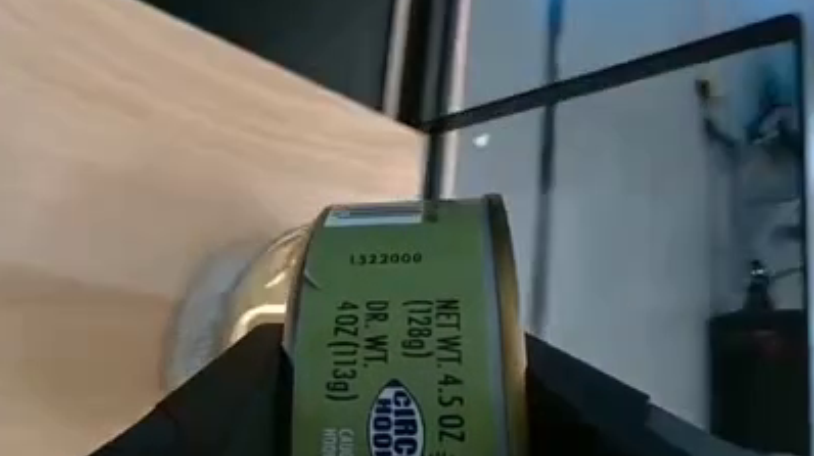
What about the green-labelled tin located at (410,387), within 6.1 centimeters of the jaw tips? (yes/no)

Yes.

